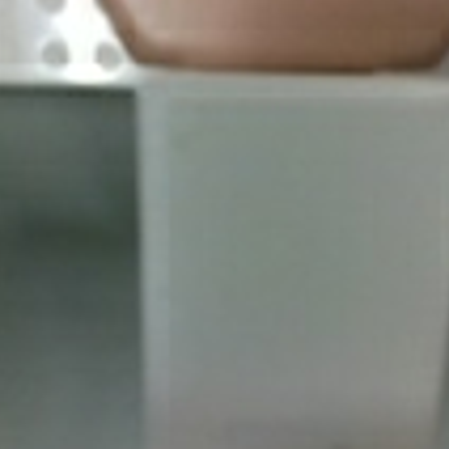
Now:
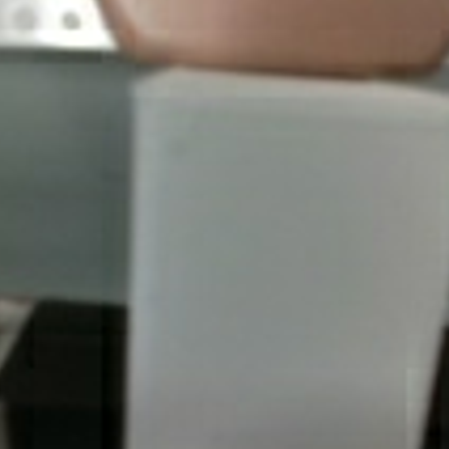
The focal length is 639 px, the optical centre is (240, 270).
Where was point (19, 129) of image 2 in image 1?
[77, 173]
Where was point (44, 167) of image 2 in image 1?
[103, 213]
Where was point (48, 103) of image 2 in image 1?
[109, 145]
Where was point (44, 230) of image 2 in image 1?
[102, 281]
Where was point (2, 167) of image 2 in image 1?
[58, 214]
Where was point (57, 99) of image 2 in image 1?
[118, 141]
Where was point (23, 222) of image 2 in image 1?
[80, 272]
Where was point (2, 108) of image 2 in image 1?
[59, 151]
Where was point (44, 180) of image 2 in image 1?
[103, 227]
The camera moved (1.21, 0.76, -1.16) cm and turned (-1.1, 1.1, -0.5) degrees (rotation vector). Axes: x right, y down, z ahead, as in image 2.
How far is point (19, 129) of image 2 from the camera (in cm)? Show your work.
Match in image 1: (77, 173)
Lens distortion: small
Without the rotation = (77, 173) rotated by (1.1, -1.1, 0.5) degrees = (64, 158)
Shift in x = 64 - 19 = 45 px
Pixels from centre = 64 - 240 = -176 px
Depth = (focal length * move right - pixels from centre * move ahead) / shift = (639 * 1.21 - (-176) * (-1.16)) / 45 = (773.19 - 204.16) / 45 = 569.03 / 45 = 12.6 cm
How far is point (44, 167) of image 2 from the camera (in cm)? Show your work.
Match in image 1: (103, 213)
Lens distortion: small
Without the rotation = (103, 213) rotated by (1.1, -1.1, 0.5) degrees = (90, 199)
Shift in x = 90 - 44 = 46 px
Pixels from centre = 90 - 240 = -150 px
Depth = (focal length * move right - pixels from centre * move ahead) / shift = (639 * 1.21 - (-150) * (-1.16)) / 46 = (773.19 - 174) / 46 = 599.19 / 46 = 13.0 cm
